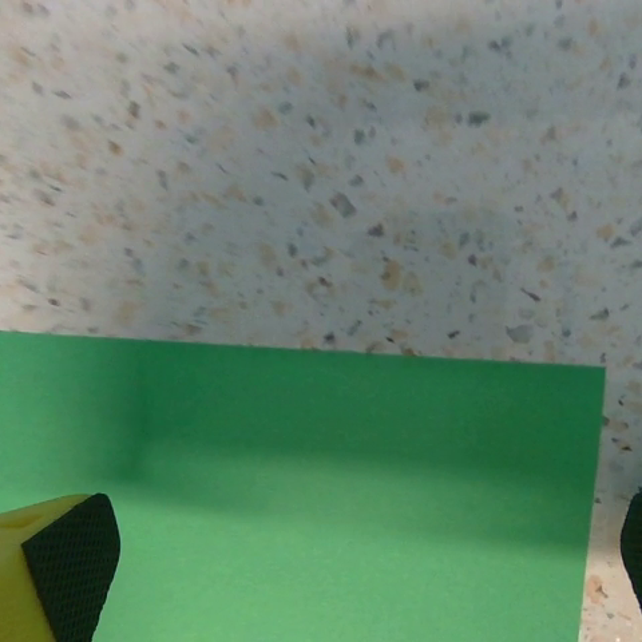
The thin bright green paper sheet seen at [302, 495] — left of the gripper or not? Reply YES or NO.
YES
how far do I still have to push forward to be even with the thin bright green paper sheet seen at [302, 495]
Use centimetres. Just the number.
1.1
